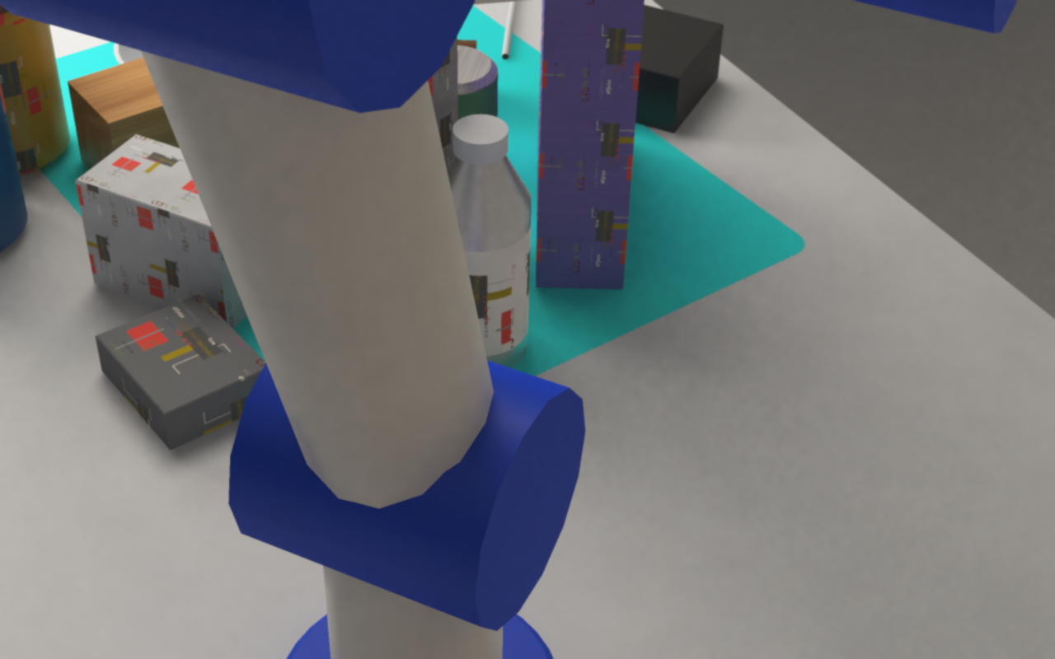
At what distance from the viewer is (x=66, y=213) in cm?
108.4

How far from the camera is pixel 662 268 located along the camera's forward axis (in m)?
1.052

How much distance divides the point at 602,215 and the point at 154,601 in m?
0.352

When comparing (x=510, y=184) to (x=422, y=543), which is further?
(x=510, y=184)

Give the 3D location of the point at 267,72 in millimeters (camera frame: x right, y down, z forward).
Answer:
(-63, -63, 403)

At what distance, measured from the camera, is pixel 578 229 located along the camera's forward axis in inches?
39.54

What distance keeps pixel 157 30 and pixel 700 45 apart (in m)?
0.815

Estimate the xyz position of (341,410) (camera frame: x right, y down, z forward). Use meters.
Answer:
(-0.063, 0.027, 0.559)

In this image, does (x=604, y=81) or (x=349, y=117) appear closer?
(x=349, y=117)

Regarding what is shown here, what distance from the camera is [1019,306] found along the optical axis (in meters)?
1.030

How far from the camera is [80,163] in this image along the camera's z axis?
113.0 cm

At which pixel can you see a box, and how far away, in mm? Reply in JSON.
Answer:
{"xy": [180, 369], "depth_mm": 925}

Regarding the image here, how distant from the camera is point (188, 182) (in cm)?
97.8

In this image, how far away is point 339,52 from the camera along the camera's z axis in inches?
15.38

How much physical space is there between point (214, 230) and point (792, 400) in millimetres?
520

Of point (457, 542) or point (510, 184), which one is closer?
point (457, 542)

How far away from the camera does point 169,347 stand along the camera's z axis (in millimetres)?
939

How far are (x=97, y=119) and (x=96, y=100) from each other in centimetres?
1.4
